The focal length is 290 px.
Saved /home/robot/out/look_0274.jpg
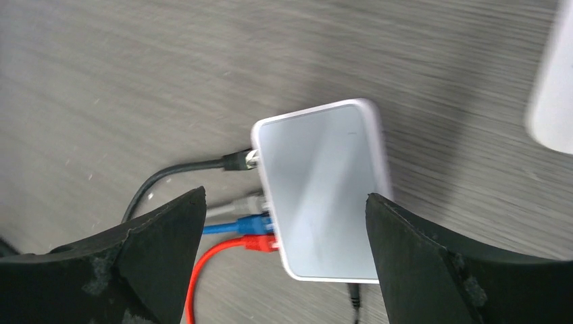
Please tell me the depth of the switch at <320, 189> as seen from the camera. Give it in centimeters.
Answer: Approximately 16.5cm.
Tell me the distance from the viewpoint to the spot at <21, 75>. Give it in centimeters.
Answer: Approximately 29.1cm.
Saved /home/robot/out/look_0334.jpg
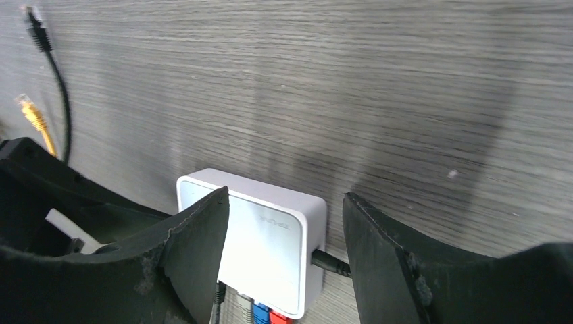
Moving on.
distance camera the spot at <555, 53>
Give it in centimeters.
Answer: Approximately 9.7cm.
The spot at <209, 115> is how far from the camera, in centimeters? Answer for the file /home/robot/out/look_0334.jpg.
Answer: Approximately 19.8cm.
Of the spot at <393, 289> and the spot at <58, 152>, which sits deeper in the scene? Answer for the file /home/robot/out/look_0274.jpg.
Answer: The spot at <58, 152>.
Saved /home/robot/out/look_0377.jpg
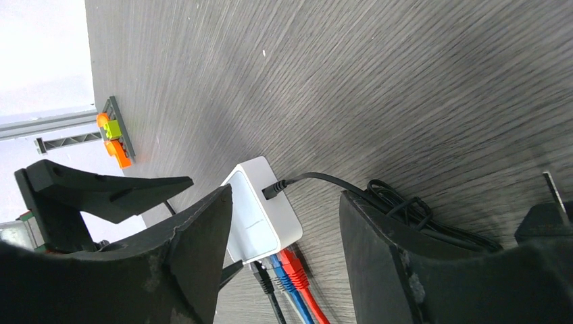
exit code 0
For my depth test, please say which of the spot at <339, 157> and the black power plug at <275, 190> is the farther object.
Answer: The black power plug at <275, 190>.
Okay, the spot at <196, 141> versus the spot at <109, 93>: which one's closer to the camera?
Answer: The spot at <196, 141>.
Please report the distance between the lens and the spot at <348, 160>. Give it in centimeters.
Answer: Approximately 16.0cm.
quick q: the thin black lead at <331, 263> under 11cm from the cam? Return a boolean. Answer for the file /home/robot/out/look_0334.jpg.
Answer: False
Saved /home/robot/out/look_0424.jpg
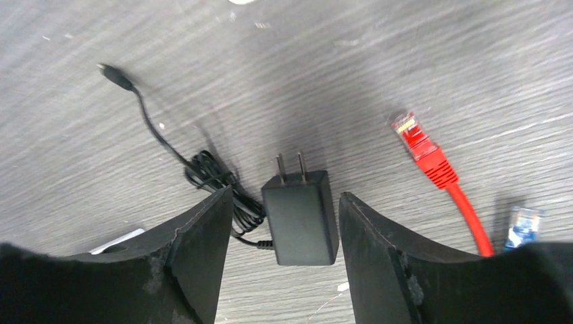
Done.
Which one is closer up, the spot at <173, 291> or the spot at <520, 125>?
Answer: The spot at <173, 291>.
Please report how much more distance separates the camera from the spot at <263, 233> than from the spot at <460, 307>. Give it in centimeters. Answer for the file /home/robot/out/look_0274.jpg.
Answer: Approximately 13.2cm.
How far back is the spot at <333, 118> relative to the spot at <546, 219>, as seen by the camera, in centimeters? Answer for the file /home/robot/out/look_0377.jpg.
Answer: Approximately 7.1cm.
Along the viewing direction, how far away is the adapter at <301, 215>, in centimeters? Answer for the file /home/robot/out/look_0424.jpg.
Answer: Approximately 16.1cm.
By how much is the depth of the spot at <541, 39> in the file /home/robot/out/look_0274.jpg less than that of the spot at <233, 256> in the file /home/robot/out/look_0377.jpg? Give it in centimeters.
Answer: 14.5cm.
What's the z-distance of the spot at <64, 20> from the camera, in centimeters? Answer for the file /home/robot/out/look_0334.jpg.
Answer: Approximately 28.1cm.
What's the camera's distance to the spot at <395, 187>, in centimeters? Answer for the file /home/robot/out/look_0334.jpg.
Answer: Approximately 13.8cm.
